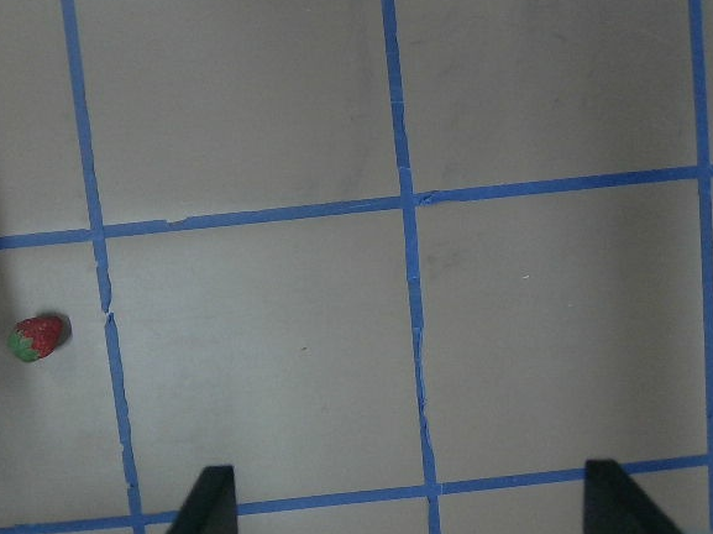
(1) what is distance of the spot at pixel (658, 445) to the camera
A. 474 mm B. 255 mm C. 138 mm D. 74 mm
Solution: A.
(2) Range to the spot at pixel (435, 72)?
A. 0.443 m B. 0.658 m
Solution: A.
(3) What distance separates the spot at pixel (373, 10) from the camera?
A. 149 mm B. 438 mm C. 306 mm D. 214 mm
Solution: B.
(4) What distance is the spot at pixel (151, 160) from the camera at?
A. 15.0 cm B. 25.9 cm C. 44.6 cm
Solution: C.
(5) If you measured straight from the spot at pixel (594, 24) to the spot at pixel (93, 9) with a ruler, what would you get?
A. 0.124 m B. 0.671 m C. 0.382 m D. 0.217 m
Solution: C.
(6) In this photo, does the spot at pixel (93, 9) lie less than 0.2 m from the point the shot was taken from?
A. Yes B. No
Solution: B.
